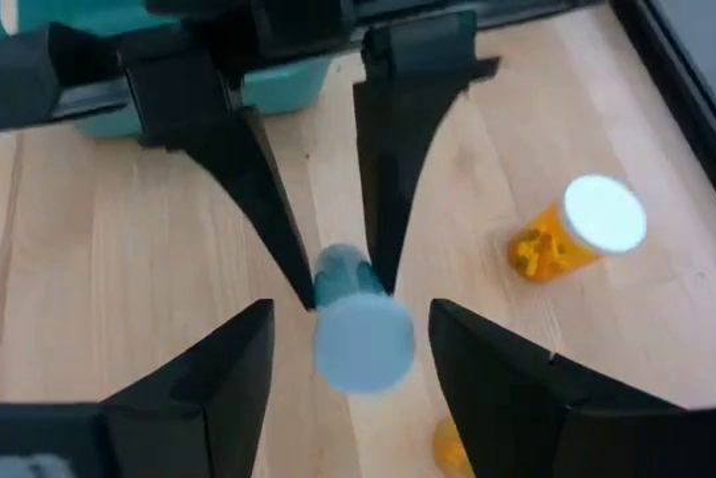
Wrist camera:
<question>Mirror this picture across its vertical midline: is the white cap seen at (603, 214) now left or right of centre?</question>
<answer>left</answer>
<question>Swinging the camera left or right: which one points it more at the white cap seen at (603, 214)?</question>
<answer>right</answer>
